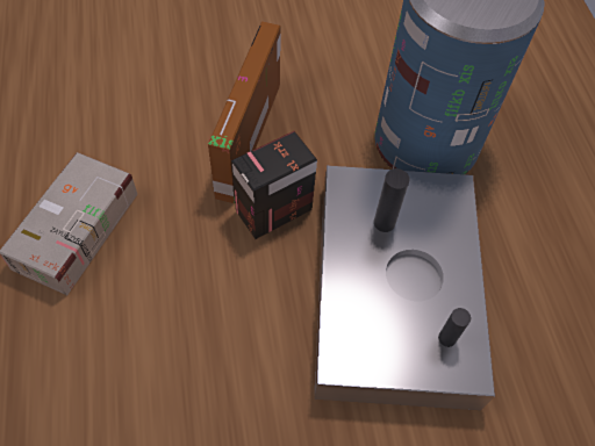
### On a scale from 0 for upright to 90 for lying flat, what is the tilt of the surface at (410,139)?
0 degrees

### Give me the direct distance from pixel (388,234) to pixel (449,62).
9.5 centimeters

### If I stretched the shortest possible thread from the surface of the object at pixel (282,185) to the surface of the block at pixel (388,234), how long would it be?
0.6 centimeters

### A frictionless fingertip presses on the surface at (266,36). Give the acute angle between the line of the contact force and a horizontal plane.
89 degrees

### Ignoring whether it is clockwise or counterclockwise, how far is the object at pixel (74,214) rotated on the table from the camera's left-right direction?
66 degrees

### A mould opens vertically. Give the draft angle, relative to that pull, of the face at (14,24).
90 degrees

